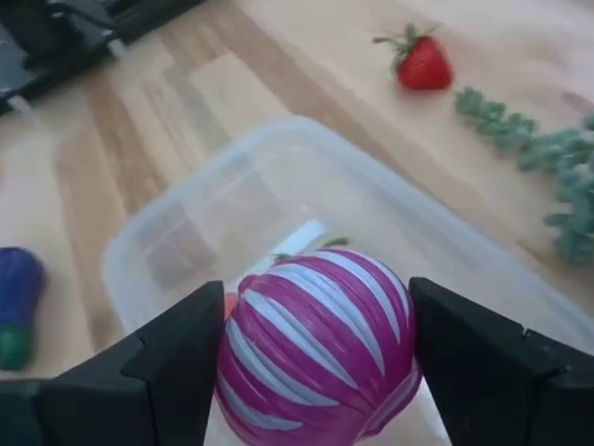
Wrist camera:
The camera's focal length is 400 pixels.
How far is point (x=515, y=419) from point (x=248, y=310) (cm)? A rough figure will do.
=> Approximately 5 centimeters.
Compute the norm of the vector from point (x=131, y=123) to point (x=521, y=136). (in cm) A rough figure will do.
=> Approximately 28 centimeters.
I'd like the distance from the camera to point (x=515, y=419). (in cm) A rough figure will do.
=> Approximately 7 centimeters.
i need the depth for point (x=248, y=310)
(in cm) A rough figure will do.
=> Approximately 9 centimeters.
What depth does the camera see point (x=286, y=198) at (cm)? A rough figure will do.
=> Approximately 24 centimeters.
How far away does point (x=521, y=136) sit from the point where this was shot (cm)? A rough figure will do.
=> Approximately 22 centimeters.
Depth of point (x=557, y=113) from the viewer (cm)? A rough figure will do.
=> Approximately 23 centimeters.
how far away is point (x=331, y=27) from point (x=557, y=113)
(in cm) A rough figure will do.
=> Approximately 18 centimeters.
